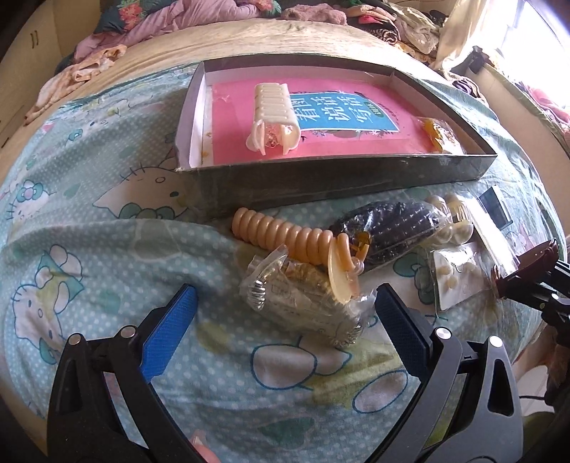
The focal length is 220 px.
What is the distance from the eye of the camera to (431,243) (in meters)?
0.117

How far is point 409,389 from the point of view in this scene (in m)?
0.087

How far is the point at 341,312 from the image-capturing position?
0.090 meters

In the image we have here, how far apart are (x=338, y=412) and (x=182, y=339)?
0.090 metres

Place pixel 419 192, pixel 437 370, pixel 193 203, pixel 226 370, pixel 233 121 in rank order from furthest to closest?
1. pixel 233 121
2. pixel 419 192
3. pixel 193 203
4. pixel 226 370
5. pixel 437 370

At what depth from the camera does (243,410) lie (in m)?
0.079

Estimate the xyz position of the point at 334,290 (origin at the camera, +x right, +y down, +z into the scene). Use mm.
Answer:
(21, 26, 88)

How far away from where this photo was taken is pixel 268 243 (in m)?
0.109

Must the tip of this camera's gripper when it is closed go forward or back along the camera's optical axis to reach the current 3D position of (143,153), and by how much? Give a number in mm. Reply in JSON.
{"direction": "forward", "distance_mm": 27}

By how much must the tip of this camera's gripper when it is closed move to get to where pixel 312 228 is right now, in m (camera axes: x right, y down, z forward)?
(0.017, -0.034, 0.001)

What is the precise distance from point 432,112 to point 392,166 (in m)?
0.217

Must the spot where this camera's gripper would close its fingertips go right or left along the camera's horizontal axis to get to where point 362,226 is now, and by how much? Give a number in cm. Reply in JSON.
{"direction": "right", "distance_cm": 4.1}

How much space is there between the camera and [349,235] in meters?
0.111

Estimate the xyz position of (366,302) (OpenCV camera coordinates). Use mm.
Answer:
(43, 39, 104)

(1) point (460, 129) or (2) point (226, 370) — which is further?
(1) point (460, 129)

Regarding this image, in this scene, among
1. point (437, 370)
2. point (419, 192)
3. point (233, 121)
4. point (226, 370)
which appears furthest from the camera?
point (233, 121)

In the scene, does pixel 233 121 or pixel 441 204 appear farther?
pixel 233 121

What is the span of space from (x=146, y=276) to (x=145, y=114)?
0.175 meters

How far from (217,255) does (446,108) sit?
0.319 meters

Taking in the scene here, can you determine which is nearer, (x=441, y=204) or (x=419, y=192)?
(x=441, y=204)

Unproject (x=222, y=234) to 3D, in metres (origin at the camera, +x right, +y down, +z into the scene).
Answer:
(-0.034, 0.004, 0.117)

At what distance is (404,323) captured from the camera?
0.243 feet

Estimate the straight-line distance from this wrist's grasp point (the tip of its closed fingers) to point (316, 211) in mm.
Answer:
49

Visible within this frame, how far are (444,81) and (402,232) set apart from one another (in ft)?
2.618

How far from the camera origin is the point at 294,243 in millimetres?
104

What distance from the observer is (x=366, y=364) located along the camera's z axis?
94 millimetres

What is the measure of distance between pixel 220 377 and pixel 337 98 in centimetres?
27.5
